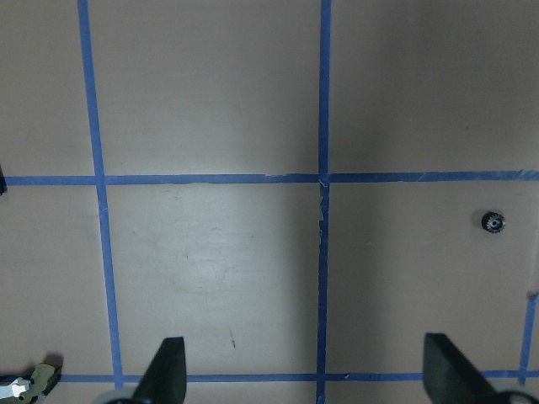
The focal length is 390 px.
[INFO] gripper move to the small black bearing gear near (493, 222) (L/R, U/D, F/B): right by 22.6 cm / up by 0.7 cm / forward by 26.8 cm
